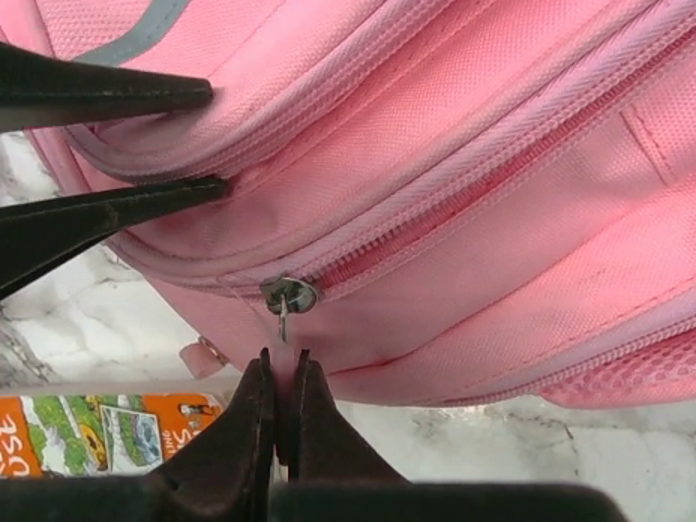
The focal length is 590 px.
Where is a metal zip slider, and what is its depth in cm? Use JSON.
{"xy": [288, 296], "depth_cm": 12.9}
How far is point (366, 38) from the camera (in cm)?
11.1
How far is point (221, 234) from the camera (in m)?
0.137
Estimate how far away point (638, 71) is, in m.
0.108
